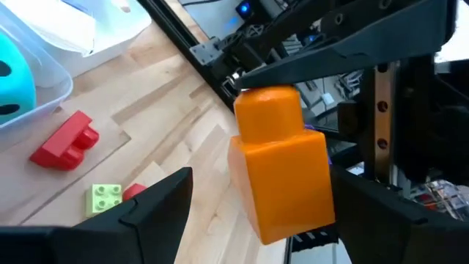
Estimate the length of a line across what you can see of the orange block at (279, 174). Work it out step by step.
Physical span ~ 5.7 cm
Edge pixels: (268, 87), (288, 236)
Span in the image = sqrt((288 - 268)**2 + (236 - 87)**2) = 150 px
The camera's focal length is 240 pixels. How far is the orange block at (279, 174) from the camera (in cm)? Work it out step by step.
Depth = focal length * physical span / span in the image = 240 * 5.7 / 150 = 9.1 cm
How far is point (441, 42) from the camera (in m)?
0.091
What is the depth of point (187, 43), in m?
0.566
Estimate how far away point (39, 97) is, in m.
0.234
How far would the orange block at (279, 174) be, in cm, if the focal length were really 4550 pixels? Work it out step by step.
Depth = focal length * physical span / span in the image = 4550 * 5.7 / 150 = 172.9 cm
